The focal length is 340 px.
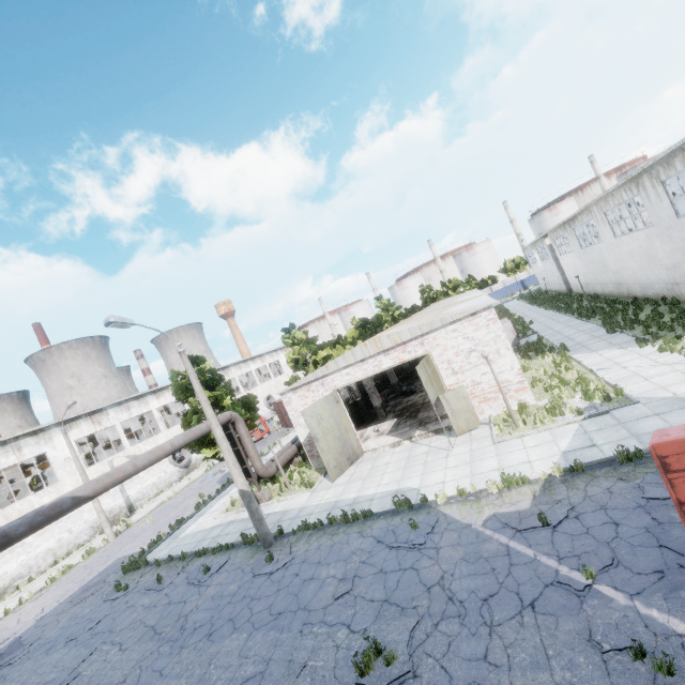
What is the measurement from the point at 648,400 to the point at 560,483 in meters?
5.27

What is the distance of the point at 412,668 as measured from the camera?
21.5 feet

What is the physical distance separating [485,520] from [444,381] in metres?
8.02

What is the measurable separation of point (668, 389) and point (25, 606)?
33133 millimetres

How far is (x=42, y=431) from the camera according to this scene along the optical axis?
27.4 meters

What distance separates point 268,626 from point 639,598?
340 inches

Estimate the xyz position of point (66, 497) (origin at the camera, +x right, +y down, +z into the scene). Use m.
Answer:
(-9.12, 5.12, 11.33)

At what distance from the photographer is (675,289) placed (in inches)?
800

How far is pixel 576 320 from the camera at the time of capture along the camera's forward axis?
27.8m

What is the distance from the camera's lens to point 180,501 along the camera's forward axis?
1074 inches

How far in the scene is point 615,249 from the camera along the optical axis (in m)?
25.6

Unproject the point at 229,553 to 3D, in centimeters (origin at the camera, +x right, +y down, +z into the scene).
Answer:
(-482, 902, 1462)

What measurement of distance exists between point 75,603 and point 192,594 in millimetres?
9118

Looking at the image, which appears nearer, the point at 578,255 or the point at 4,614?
the point at 4,614

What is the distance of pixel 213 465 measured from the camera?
35344 millimetres

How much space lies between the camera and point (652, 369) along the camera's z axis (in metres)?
13.9

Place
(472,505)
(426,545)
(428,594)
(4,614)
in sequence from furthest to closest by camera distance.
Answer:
(4,614) > (472,505) > (426,545) > (428,594)

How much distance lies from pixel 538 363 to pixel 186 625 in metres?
20.5

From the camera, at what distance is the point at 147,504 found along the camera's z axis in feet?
103

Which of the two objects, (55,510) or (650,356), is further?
(650,356)

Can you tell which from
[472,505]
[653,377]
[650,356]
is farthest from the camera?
[650,356]

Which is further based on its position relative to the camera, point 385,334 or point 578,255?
point 578,255

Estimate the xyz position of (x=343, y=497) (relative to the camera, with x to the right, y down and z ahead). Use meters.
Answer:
(0.02, 6.83, 15.12)
